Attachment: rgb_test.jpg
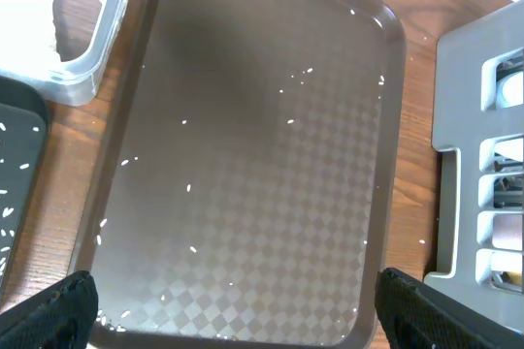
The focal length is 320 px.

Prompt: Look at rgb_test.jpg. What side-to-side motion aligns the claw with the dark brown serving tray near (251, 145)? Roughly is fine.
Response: right by 18 mm

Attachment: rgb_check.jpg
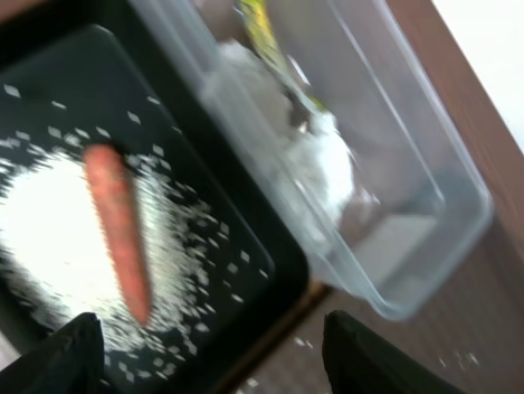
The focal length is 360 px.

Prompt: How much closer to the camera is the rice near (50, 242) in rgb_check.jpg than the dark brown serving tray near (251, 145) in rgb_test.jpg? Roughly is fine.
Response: 57 mm

